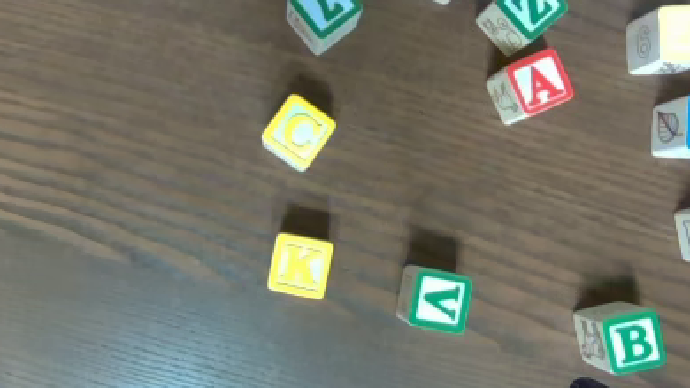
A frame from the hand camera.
What is the true 3D distance from the surface at x=179, y=211 to the surface at x=183, y=224?
0.7 centimeters
Estimate how far from the lens the surface at x=545, y=172 is.
35.2 centimeters
For this image, determine the depth of the surface at x=153, y=146.
32.4 centimeters
What is the direct line distance between the surface at x=542, y=254 and the surface at x=406, y=326?
9.0 centimeters
What is the Euclidean distance between the surface at x=237, y=321 and the surface at x=153, y=146?
11.3 centimeters
Range to the surface at x=179, y=211?
32.4 centimeters
How far from the camera would you say the surface at x=406, y=326 is?
33.7 centimeters
